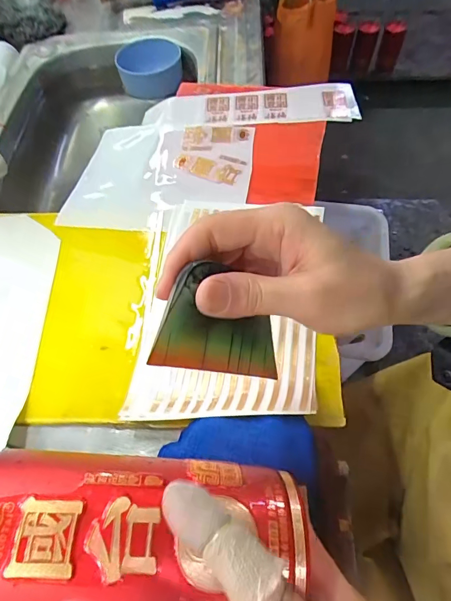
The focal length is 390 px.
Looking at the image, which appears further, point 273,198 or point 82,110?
point 82,110

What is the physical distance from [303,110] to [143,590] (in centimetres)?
54.5

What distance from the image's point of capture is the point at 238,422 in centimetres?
28.4

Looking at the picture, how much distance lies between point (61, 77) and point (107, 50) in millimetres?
92

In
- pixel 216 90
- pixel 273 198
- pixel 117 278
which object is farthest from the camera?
pixel 216 90

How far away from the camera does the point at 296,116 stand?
1.737ft

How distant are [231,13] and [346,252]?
71.9cm

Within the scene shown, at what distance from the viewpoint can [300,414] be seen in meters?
0.278

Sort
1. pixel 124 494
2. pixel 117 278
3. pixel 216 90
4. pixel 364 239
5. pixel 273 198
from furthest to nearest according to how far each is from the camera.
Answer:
pixel 364 239, pixel 216 90, pixel 273 198, pixel 117 278, pixel 124 494

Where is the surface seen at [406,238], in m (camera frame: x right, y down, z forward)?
(0.559, -0.193, 1.206)

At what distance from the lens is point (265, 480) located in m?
0.213

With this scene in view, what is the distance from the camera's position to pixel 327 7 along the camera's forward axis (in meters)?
0.932

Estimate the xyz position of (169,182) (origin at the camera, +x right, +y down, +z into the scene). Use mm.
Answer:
(-69, -145, 479)

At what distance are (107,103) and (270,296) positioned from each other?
0.677 meters

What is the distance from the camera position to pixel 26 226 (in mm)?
447

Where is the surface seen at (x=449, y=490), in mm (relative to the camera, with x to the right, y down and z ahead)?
(174, 147, 302)

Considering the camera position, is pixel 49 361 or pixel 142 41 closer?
pixel 49 361

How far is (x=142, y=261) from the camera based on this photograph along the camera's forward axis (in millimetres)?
417

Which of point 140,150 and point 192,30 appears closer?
point 140,150

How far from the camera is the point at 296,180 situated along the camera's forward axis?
46.6cm

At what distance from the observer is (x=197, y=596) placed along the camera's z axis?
176 millimetres

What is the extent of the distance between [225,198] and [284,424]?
27.4 centimetres

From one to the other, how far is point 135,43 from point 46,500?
0.762 meters
